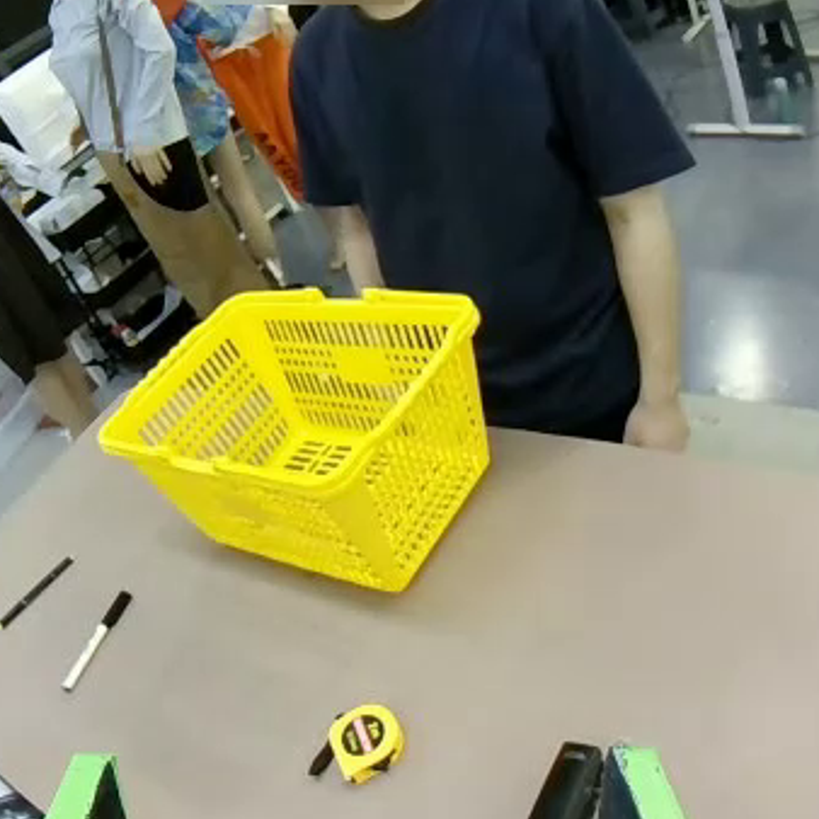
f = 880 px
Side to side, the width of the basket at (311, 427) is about 15.5 inches.
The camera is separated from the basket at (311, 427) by 41.8 inches.
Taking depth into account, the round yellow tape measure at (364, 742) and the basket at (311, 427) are 18.1 inches apart.
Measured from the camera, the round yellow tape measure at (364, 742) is 27.8 inches away.
